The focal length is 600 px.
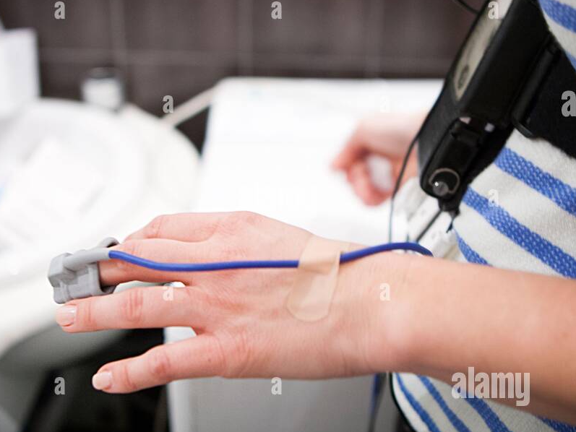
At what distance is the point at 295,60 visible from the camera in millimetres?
1166

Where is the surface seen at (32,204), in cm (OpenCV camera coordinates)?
(-37, -2, 87)

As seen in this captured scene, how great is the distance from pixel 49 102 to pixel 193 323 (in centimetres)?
89

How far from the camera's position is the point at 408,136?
2.24 ft

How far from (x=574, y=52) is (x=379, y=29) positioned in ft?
2.67

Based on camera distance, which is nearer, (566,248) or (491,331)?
(491,331)

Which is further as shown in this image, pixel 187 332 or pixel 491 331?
pixel 187 332

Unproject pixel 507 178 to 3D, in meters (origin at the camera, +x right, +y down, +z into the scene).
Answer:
(0.15, -0.03, 0.41)

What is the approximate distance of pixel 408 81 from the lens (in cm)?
115

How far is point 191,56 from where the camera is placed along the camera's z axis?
116 centimetres

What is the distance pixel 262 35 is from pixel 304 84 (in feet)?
0.43

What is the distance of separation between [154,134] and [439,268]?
0.82 m

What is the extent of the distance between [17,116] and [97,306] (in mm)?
835

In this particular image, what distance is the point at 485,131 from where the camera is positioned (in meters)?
0.45

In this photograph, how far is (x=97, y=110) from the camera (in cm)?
109

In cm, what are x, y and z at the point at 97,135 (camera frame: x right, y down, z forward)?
(-33, -14, 103)

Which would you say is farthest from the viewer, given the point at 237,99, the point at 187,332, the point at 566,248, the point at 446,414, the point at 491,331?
the point at 237,99

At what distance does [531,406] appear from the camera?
346 millimetres

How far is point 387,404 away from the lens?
689 millimetres

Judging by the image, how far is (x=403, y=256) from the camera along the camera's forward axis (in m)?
0.36

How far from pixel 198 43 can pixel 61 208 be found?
1.48ft

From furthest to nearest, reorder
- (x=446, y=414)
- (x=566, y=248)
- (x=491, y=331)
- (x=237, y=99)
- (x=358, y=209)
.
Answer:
(x=237, y=99)
(x=358, y=209)
(x=446, y=414)
(x=566, y=248)
(x=491, y=331)

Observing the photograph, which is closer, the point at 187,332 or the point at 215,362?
the point at 215,362
